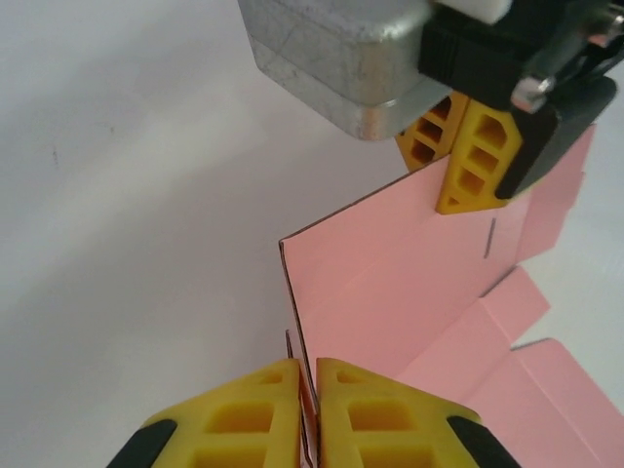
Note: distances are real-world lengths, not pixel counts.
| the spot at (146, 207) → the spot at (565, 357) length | 299 millimetres |
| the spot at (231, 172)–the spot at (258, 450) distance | 234 millimetres |
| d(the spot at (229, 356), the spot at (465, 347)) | 150 millimetres |
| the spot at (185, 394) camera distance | 220 millimetres |
